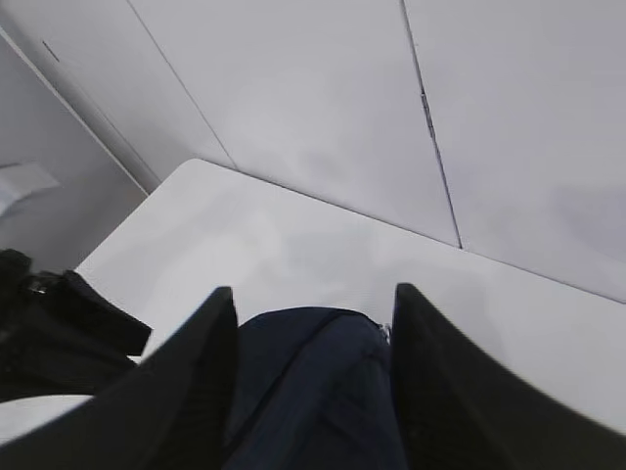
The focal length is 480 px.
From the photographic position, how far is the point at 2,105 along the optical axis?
87.5cm

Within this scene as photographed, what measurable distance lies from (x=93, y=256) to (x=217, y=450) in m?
0.74

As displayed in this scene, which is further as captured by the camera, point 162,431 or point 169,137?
point 169,137

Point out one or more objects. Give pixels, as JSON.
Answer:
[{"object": "bag", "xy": [313, 392]}]

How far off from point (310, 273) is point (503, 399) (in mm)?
504

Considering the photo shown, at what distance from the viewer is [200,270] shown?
650 millimetres

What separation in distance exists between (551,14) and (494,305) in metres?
0.28

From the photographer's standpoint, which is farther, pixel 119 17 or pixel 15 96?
pixel 15 96

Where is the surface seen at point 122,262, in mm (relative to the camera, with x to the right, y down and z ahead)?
(-289, 68, 725)

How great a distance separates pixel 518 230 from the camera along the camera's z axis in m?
0.43

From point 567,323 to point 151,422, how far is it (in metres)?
0.44

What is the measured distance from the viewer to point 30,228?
37.05 inches

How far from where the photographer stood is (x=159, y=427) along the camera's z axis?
66mm

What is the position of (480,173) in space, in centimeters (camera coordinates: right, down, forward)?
(13.8, -3.7, 40.3)

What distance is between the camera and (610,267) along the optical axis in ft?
1.30

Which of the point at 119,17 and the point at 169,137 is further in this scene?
the point at 169,137

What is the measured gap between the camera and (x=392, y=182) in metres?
0.50

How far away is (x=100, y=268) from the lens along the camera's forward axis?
0.74m
